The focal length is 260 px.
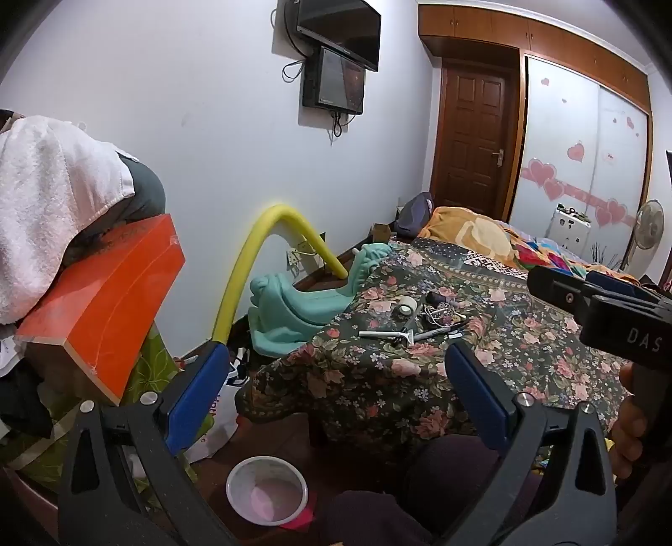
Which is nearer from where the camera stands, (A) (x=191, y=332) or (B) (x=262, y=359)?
(A) (x=191, y=332)

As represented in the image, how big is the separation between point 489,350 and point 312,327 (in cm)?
65.2

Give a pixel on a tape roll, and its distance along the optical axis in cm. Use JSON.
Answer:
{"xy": [406, 305], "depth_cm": 49.6}

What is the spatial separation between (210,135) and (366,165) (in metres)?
1.135

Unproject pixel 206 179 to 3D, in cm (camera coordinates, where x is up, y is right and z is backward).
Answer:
(29.7, -42.4, -72.8)

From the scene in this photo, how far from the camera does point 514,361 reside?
419 mm

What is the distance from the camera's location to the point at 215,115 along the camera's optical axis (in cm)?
65.5

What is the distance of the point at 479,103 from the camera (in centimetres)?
210.3

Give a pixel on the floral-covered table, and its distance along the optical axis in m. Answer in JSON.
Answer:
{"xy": [378, 378], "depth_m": 0.400}

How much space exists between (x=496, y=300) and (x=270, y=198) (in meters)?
0.900

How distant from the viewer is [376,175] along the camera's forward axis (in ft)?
5.806

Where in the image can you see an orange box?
(105, 303)

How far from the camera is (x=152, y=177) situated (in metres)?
0.374

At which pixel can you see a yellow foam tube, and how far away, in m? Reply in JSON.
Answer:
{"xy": [245, 253], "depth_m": 0.944}

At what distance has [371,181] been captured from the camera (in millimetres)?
1737

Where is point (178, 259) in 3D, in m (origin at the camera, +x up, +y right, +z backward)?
(0.017, -0.247, -0.350)

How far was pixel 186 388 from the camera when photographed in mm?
77

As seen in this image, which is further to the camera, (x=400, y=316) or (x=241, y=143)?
(x=241, y=143)

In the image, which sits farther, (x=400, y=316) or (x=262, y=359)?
(x=262, y=359)

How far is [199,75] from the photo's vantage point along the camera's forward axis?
1.763 ft

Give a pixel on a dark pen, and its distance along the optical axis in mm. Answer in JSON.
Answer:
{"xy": [441, 330], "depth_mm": 469}

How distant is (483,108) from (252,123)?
105.31 inches

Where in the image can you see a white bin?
[267,489]
